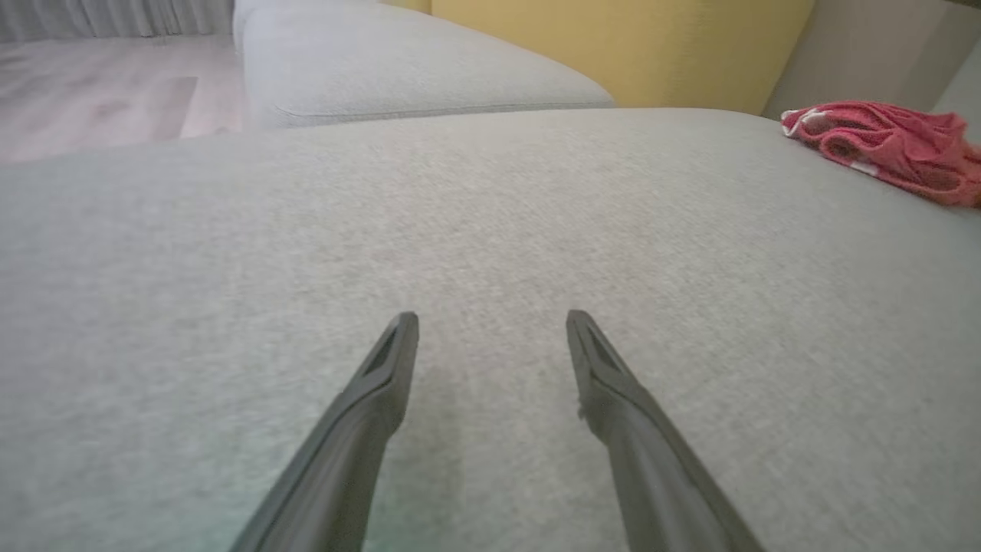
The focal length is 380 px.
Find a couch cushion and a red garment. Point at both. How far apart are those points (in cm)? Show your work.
Couch cushion: pixel (352, 60), depth ≈ 52.3 cm
Red garment: pixel (904, 144), depth ≈ 28.2 cm
Gap across the image ≈ 56.9 cm
Depth gap = 52.3 - 28.2 = 24.1 cm
Straight-line distance = √(gap across the image² + depth gap²) = √(56.9² + 24.1²) = 61.8 cm
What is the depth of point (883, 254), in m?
0.211
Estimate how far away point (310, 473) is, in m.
0.061
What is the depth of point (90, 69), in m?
1.709
